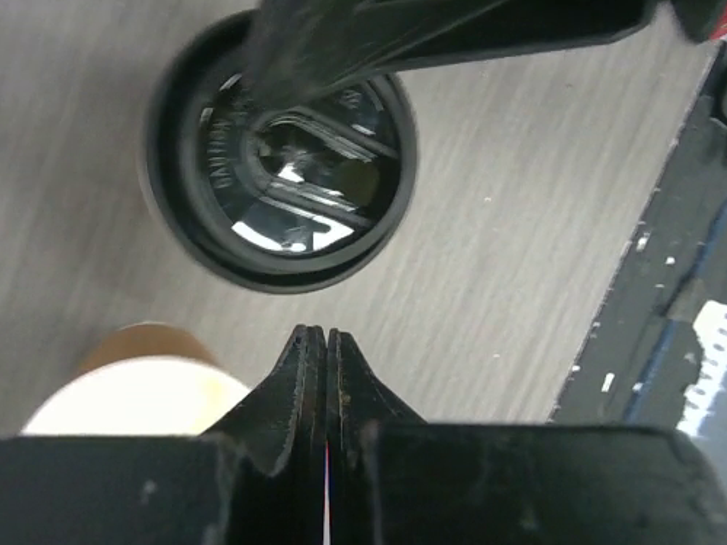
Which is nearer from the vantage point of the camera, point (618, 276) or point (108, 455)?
point (108, 455)

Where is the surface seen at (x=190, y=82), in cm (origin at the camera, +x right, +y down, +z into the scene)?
(-4.8, -5.3, 15.7)

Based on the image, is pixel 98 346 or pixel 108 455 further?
pixel 98 346

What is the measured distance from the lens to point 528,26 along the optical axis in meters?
0.11

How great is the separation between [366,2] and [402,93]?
0.08m

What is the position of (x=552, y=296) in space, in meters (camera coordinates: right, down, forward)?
(0.114, 0.014, 0.349)

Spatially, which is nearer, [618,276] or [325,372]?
[325,372]

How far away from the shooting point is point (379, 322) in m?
0.31

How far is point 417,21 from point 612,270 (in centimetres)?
29.4

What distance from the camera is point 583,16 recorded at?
109 mm

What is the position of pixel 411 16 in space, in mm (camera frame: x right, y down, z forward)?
(9, -48, 108)

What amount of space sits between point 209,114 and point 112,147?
0.368 feet

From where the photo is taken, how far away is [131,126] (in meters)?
0.25

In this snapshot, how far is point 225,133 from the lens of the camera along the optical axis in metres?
0.16

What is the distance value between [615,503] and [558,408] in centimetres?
36.0

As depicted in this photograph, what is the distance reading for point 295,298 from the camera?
0.951 ft

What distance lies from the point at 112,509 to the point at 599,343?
1.238 ft

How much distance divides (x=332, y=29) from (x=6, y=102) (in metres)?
0.19

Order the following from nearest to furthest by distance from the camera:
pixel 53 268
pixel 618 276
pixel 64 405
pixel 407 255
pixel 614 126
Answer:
pixel 64 405
pixel 53 268
pixel 407 255
pixel 614 126
pixel 618 276

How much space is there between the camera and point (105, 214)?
0.25 m

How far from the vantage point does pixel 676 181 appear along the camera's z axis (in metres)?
0.37

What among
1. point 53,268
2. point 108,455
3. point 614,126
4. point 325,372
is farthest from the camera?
point 614,126

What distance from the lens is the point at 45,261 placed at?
0.804ft
